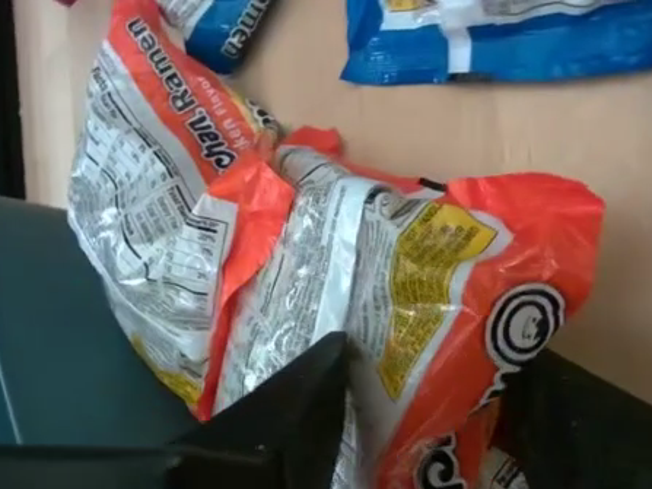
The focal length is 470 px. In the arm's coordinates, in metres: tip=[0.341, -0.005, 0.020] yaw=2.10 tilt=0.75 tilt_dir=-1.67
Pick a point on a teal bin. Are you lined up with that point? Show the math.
Teal bin: at (28, 374)
Going straight down, the gripper lands at: (421, 350)
Offset right in the image ≈ -0.123 m
Offset up in the image ≈ -0.012 m
Image right, in the arm's axes = (cos(yaw), sin(yaw)) = (cos(2.10), sin(2.10)) = (-0.505, 0.863)
Image up, in the arm's axes = (-sin(yaw), cos(yaw)) = (-0.863, -0.505)
Move = offset right × image right + offset up × image up = -0.123 × (-0.505, 0.863) + (-0.012) × (-0.863, -0.505) = (0.072, -0.100) m
New position = tip + move = (0.341, -0.005) + (0.072, -0.100) = (0.413, -0.105) m
Distance to move = √(0.072² + (-0.100)²) = 0.123 m
Lined up (within 0.02 m)? 0.123 ≥ 0.02, so no
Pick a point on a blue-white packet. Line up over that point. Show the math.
Blue-white packet: at (420, 41)
Going straight down, the gripper lands at: (421, 350)
Offset right in the image ≈ -0.012 m
Offset up in the image ≈ 0.088 m
Image right, in the arm's axes = (cos(yaw), sin(yaw)) = (cos(2.10), sin(2.10)) = (-0.505, 0.863)
Image up, in the arm's axes = (-sin(yaw), cos(yaw)) = (-0.863, -0.505)
Move = offset right × image right + offset up × image up = -0.012 × (-0.505, 0.863) + 0.088 × (-0.863, -0.505) = (-0.070, -0.055) m
New position = tip + move = (0.341, -0.005) + (-0.070, -0.055) = (0.271, -0.060) m
Distance to move = √((-0.070)² + (-0.055)²) = 0.089 m
Lined up already (within 0.02 m)? 0.089 ≥ 0.02, so no
